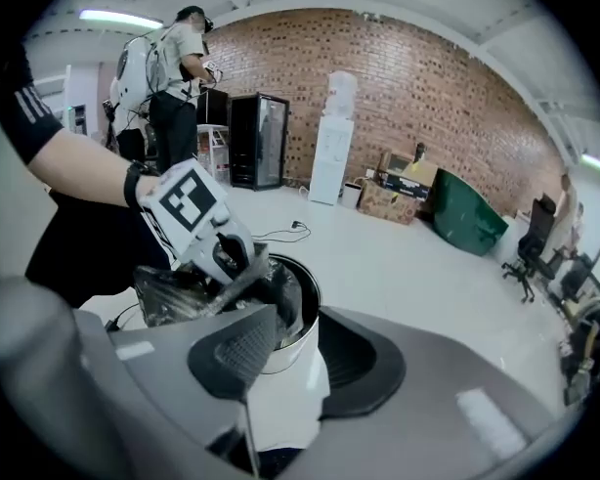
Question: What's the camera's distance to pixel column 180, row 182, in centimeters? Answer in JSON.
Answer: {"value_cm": 11.6}

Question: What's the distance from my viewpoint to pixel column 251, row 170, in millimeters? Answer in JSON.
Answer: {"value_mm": 1577}

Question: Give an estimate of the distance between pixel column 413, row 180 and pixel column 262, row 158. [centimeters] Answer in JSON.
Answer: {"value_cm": 163.4}

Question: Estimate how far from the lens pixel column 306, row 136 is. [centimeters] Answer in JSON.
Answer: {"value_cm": 155.1}

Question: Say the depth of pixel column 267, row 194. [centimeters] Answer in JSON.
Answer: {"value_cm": 161.0}

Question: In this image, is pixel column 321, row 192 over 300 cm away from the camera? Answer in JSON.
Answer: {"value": false}

